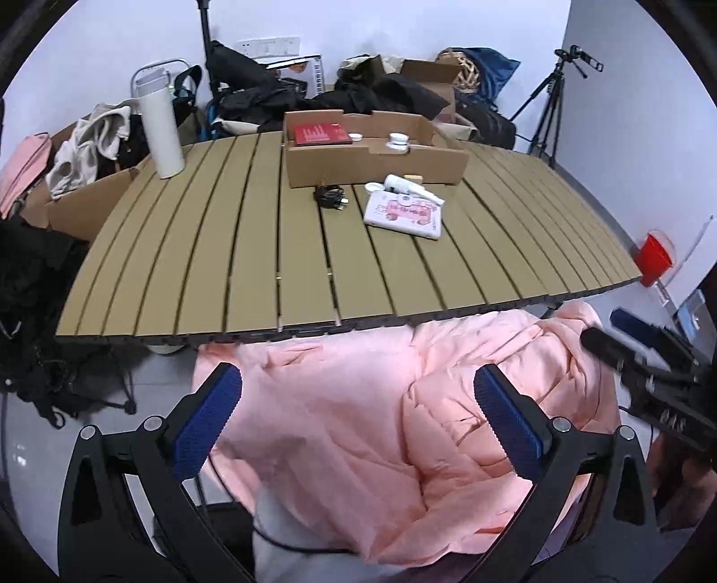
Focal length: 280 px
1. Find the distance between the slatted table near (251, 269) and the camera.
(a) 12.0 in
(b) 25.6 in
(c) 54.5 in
a
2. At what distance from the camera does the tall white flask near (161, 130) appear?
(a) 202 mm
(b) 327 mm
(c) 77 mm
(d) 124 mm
b
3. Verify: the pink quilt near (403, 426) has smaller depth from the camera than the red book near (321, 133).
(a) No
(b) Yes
b
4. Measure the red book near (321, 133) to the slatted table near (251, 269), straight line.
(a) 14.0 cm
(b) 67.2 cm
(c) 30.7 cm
c
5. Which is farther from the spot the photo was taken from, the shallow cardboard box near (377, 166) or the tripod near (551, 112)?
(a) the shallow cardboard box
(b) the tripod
b
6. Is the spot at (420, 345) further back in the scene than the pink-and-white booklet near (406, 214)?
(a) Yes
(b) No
b
